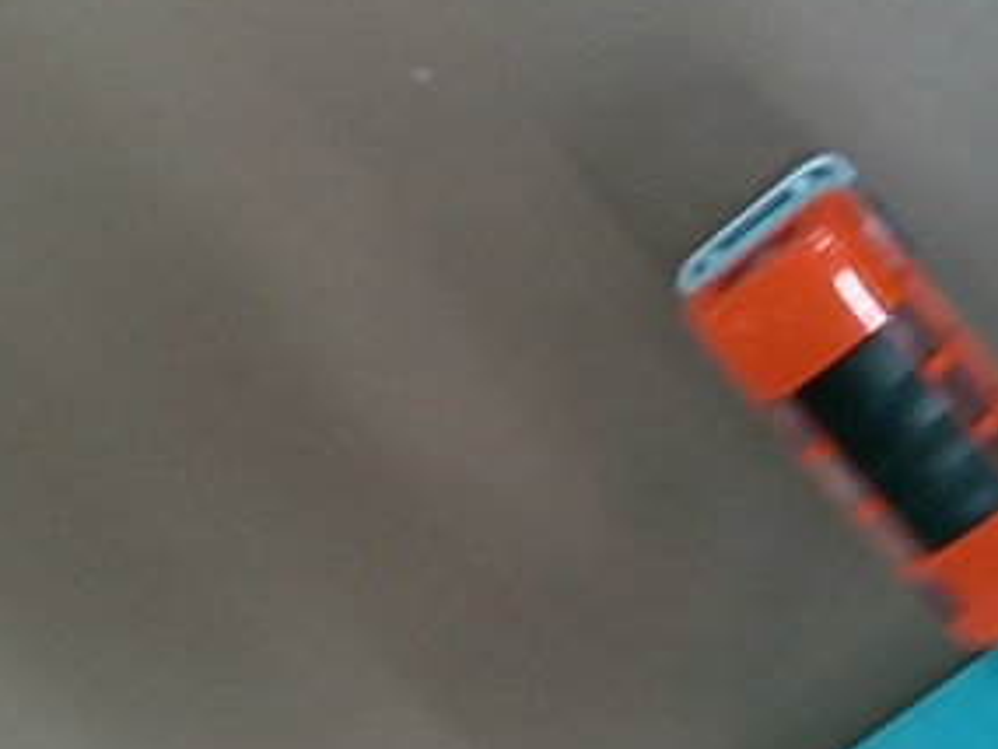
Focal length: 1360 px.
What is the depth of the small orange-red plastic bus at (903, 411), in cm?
31.1
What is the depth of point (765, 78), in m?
0.339
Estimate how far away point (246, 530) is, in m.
0.387
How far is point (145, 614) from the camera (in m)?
0.398
